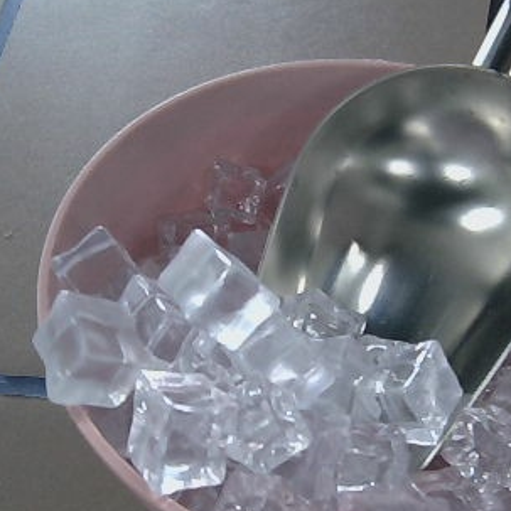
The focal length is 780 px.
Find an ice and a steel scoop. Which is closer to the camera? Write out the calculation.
Ice: pixel (88, 346), depth ≈ 22.1 cm
Steel scoop: pixel (434, 211), depth ≈ 24.9 cm
Comparison: 22.1 < 24.9
Answer: ice
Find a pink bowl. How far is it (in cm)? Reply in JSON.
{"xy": [253, 115], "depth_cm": 29.7}
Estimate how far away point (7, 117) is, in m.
0.411
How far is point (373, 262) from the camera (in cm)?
25.4
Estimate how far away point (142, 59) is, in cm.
44.0
